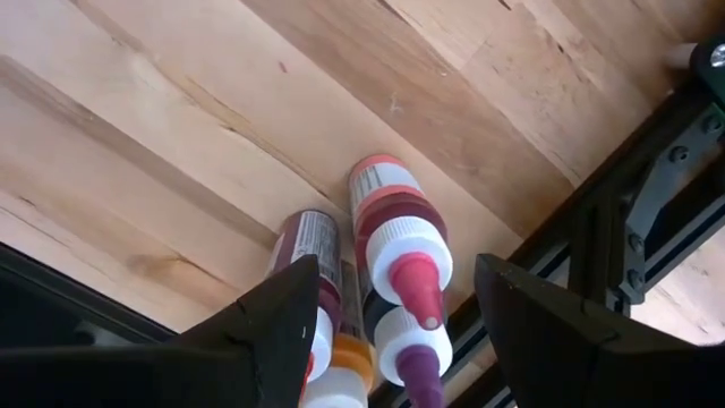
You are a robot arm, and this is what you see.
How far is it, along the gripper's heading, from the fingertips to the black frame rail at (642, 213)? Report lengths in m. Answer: 0.075 m more.
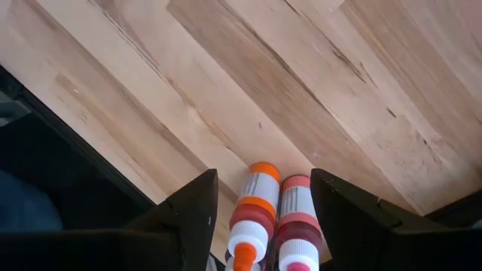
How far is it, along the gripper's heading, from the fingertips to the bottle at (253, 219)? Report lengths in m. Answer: 0.049 m more.
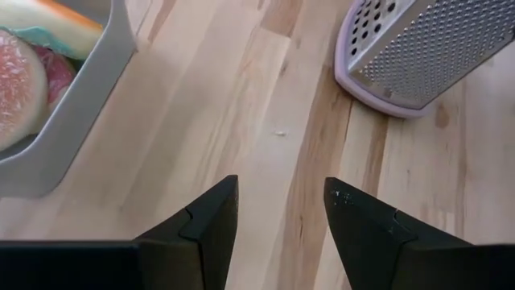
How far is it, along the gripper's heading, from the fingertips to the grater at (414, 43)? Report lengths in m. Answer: 0.151 m more.
